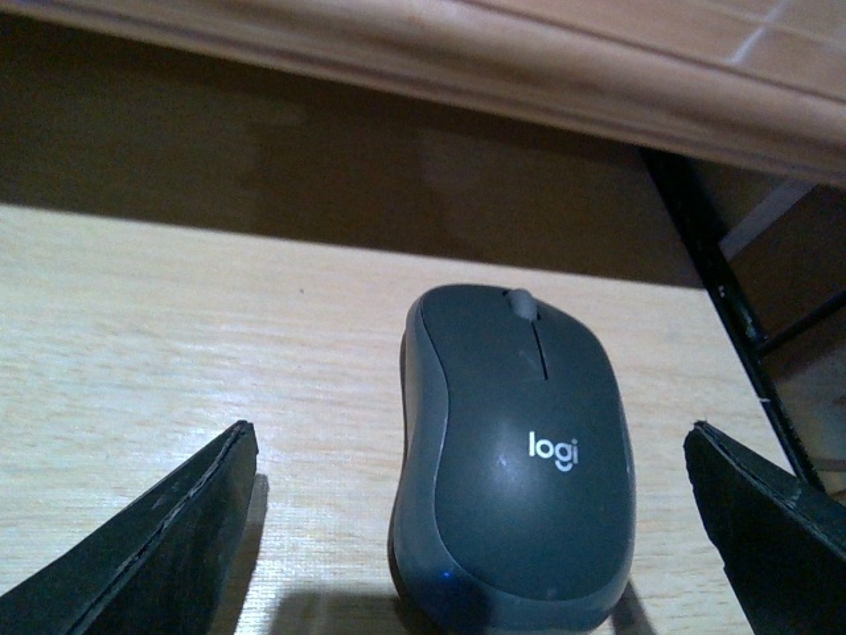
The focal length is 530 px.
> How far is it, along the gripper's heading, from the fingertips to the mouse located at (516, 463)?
0.5 cm
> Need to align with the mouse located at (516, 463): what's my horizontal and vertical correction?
1.2 cm right, then 1.1 cm down
